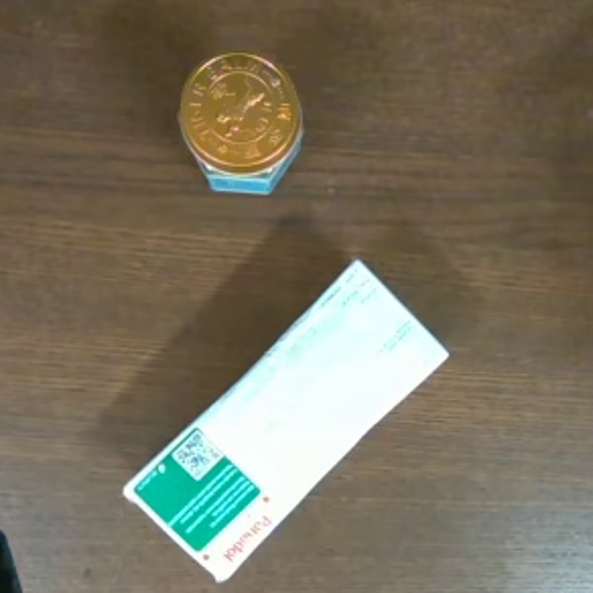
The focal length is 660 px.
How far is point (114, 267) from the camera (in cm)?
26.3
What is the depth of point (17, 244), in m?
0.258
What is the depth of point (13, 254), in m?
0.258
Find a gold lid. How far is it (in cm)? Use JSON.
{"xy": [240, 106], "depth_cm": 21.7}
